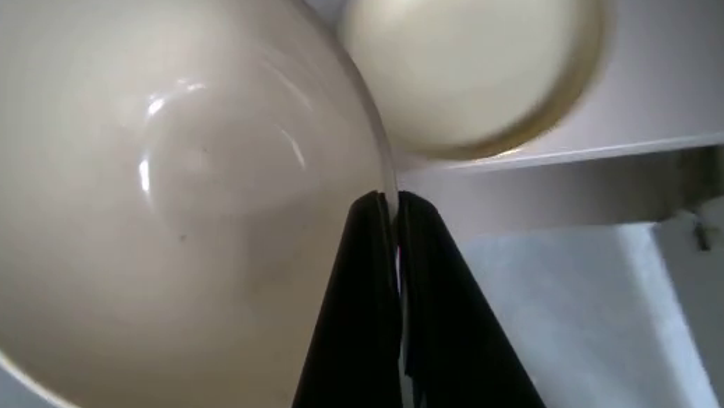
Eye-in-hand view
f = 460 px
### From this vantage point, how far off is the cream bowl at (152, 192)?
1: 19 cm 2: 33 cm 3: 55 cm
1

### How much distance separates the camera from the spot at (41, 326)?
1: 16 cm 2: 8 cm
1

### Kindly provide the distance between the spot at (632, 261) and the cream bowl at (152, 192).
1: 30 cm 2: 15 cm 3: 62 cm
3

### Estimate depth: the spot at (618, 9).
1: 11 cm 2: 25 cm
2

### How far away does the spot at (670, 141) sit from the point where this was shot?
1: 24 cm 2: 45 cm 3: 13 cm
1

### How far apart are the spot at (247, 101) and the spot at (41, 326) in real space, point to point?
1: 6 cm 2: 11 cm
2

